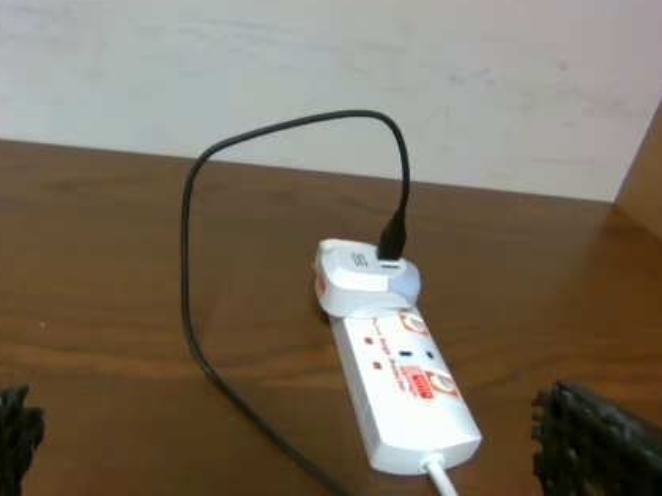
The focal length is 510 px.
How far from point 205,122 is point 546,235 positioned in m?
0.404

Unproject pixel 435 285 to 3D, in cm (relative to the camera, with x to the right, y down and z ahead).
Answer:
(9.0, 3.3, 46.2)

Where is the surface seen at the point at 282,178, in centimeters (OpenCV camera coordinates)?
(-5.7, -8.0, 58.6)

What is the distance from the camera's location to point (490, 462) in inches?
12.02

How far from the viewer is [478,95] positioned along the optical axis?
24.52 inches

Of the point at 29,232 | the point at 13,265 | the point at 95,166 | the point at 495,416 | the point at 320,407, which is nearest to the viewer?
the point at 320,407

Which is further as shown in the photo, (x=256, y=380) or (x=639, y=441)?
(x=256, y=380)

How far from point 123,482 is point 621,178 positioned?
716mm

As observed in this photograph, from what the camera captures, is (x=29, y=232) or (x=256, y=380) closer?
(x=256, y=380)

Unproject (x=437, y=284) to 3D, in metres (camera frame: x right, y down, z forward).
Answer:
(0.092, 0.032, 0.463)

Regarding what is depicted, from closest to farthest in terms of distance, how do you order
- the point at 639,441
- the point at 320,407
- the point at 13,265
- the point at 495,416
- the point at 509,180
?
the point at 639,441
the point at 320,407
the point at 495,416
the point at 13,265
the point at 509,180

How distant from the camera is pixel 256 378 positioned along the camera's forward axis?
31.9 centimetres

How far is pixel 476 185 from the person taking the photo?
0.687m

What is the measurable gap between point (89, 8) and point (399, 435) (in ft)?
1.613

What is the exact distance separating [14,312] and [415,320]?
10.73 inches

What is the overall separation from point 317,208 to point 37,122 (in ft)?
1.075

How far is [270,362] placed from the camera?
0.333 metres

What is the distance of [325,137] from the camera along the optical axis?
0.613 metres

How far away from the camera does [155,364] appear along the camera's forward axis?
1.016 feet

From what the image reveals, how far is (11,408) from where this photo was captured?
0.292ft

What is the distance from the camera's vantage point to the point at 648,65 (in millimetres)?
645

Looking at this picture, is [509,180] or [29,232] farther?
[509,180]

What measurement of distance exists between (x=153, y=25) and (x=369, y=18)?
22.8 centimetres
